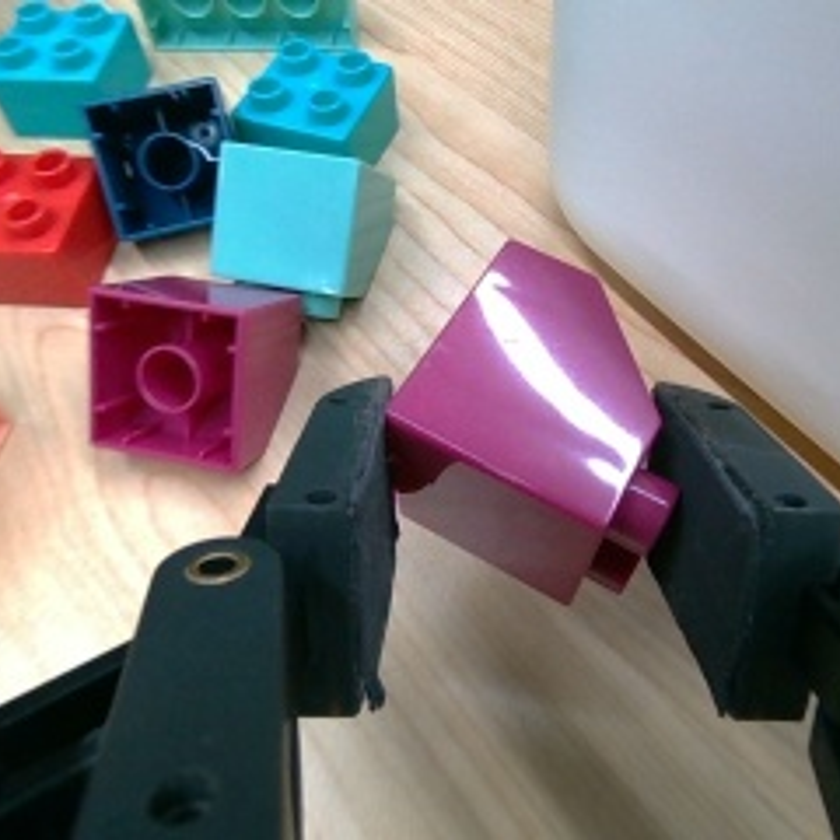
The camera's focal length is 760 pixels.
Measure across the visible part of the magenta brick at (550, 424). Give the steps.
True span: about 3.8 cm
Endpoints: (467, 551), (618, 324)
Span in pixels = sqrt((618 - 467)^2 + (551 - 324)^2) = 273 px
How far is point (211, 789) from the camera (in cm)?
4.7
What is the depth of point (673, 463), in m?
0.093
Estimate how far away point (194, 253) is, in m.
0.189
